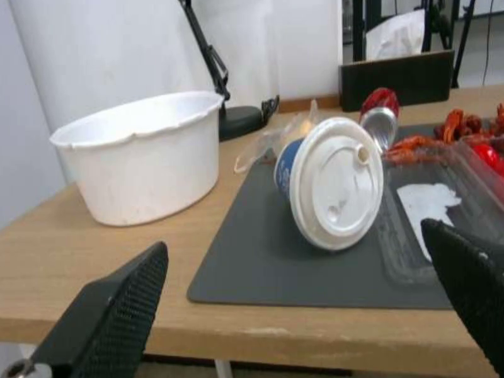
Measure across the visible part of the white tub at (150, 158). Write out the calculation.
Real size ≈ 18.5 cm
Endpoints: (76, 181), (217, 138)
Size in pixels = √((217 - 76)² + (181 - 138)²) = 147 px
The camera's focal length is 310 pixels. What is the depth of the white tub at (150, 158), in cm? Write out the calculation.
Depth = focal length × real size / size in pixels = 310 × 18.5 / 147 = 39.0 cm
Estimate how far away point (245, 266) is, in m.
0.294
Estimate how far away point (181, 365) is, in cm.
126.9
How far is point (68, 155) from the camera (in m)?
0.367
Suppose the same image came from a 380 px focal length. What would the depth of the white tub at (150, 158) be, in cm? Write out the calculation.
Depth = focal length × real size / size in pixels = 380 × 18.5 / 147 = 47.8 cm
